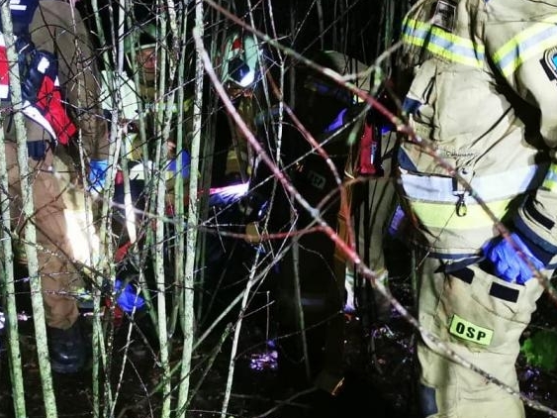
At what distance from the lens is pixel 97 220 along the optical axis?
238cm

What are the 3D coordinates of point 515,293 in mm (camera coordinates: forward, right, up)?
(2582, 765, -271)

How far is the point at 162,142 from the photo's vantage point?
236 cm

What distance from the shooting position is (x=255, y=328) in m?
4.90

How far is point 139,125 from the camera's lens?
235 cm

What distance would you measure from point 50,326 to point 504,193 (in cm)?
294

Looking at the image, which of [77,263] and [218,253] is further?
[218,253]

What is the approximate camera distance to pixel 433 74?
2623mm

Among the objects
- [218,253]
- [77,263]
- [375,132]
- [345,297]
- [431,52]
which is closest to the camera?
[77,263]

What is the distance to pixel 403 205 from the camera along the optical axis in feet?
9.26

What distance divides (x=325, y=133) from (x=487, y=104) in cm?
124

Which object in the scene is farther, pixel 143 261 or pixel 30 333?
pixel 30 333

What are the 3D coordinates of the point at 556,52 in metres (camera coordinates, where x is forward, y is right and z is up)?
(2.37, 0.83, 0.46)

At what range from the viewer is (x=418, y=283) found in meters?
2.94

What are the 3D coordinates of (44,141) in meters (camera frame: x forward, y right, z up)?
(4.38, -1.28, 0.37)

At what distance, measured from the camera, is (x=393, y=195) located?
3.96m

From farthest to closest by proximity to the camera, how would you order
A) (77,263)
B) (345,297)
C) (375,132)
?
1. (345,297)
2. (375,132)
3. (77,263)

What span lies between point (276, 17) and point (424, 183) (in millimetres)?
2975

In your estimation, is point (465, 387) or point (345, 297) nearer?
point (465, 387)

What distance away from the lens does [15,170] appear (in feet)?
15.8

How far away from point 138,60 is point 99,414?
1.09 metres

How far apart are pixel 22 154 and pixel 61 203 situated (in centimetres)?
270

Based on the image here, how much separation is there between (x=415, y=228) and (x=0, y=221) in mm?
1400
